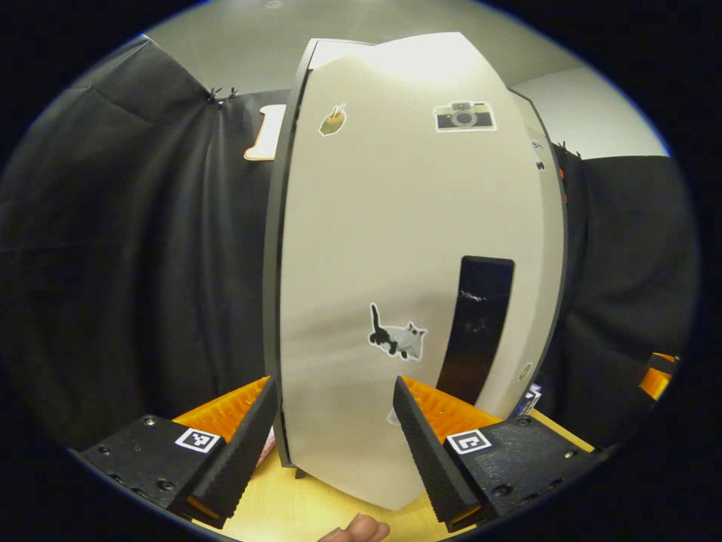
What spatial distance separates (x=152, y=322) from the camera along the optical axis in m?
0.491

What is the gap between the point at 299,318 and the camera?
249mm

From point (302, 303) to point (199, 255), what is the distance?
0.647 m

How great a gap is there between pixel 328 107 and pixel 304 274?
0.744 ft

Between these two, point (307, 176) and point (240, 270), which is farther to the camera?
point (240, 270)

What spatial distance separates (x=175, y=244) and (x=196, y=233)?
0.096 metres

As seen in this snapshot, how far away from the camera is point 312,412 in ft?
0.847

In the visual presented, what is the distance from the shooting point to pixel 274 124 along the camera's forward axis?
689 mm

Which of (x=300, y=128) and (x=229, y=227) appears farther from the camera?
(x=229, y=227)

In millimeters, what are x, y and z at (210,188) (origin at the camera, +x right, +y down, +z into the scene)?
(-514, -331, 678)

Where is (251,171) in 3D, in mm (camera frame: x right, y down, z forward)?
(-366, -389, 704)

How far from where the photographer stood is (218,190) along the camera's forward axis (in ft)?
2.250

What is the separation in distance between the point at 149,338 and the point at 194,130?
2.637ft

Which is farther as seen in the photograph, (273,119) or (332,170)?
(273,119)

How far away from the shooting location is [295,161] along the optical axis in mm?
238

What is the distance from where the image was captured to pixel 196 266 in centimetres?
66.2

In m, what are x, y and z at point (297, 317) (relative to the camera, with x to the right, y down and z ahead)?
(-0.067, 0.057, 0.249)

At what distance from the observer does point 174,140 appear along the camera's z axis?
48.5 cm

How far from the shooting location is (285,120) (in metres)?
0.233

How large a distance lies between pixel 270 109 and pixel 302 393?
3.296ft

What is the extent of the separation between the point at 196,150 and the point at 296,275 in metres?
0.795
